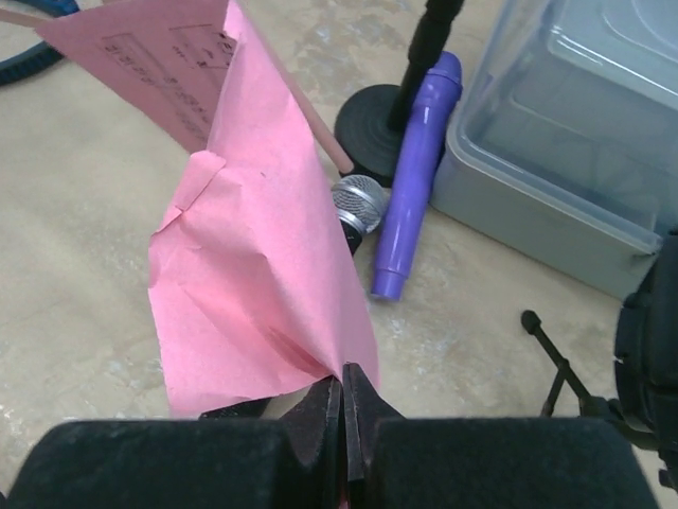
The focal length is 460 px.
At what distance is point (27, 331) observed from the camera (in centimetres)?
35.4

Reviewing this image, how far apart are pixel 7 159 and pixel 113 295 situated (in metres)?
0.156

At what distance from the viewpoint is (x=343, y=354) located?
0.399 ft

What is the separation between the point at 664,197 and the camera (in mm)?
288

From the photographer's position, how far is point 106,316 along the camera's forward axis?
0.365m

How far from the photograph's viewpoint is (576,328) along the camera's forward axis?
411mm

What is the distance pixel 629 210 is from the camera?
12.17 inches

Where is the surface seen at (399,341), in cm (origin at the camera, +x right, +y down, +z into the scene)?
(5.2, 7.4, 38.7)

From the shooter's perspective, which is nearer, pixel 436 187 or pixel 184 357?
pixel 184 357

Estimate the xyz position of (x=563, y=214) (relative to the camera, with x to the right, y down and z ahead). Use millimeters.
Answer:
(162, -29, 328)

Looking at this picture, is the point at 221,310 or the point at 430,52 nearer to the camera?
the point at 221,310

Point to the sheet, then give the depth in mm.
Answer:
(253,266), 119 mm

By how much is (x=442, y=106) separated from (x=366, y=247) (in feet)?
0.465

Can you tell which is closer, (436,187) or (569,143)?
(569,143)

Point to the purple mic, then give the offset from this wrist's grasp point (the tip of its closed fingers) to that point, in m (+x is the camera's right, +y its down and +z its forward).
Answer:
(415, 180), offset (0.064, -0.100, 0.243)

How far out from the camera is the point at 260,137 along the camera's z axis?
13.1 centimetres

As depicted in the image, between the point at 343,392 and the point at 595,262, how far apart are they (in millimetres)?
340

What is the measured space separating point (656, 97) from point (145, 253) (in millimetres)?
371

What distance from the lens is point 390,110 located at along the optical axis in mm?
441
